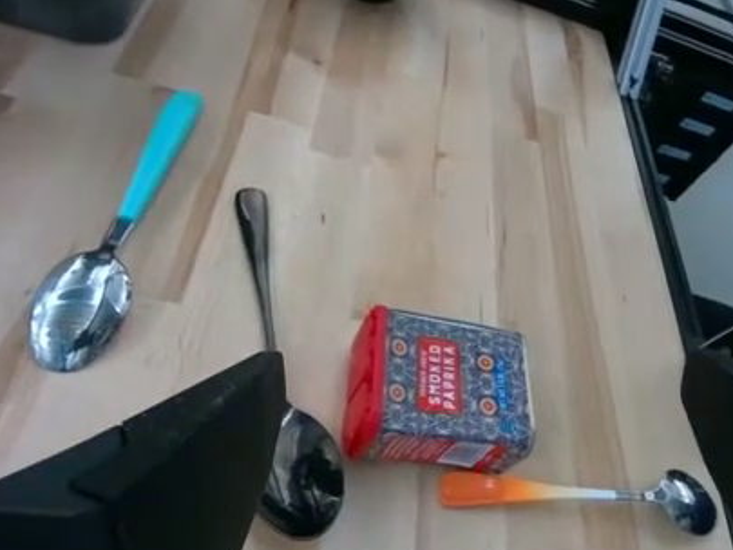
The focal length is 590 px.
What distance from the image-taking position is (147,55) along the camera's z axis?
40.6 centimetres

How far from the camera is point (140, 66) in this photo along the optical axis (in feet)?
1.309

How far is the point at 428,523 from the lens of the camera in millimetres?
277

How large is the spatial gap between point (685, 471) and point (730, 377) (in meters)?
0.290

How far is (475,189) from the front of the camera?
41.7cm

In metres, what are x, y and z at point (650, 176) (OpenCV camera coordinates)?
(0.247, -0.086, 0.484)

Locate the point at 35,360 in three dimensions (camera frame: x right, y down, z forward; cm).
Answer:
(-14.7, 3.8, 27.8)

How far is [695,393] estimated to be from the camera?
9.8 centimetres

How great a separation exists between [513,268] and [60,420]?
264mm

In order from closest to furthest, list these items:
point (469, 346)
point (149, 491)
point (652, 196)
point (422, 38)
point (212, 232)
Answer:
1. point (149, 491)
2. point (469, 346)
3. point (212, 232)
4. point (652, 196)
5. point (422, 38)

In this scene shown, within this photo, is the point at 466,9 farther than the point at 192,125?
Yes

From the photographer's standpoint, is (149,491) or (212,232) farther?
(212,232)

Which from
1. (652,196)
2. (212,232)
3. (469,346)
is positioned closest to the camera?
(469,346)

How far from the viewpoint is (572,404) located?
33.3 cm

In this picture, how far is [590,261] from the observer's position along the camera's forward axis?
40.4 cm

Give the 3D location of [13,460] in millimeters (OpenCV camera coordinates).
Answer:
(-142, 76, 255)

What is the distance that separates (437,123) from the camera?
1.466 ft

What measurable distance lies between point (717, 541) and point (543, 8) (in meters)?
0.524

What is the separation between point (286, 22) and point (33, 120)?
203mm

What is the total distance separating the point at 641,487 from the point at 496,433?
0.118 metres

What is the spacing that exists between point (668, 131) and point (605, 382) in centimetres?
48.0

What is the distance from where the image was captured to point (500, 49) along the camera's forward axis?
1.746 feet

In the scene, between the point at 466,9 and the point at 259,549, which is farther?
the point at 466,9
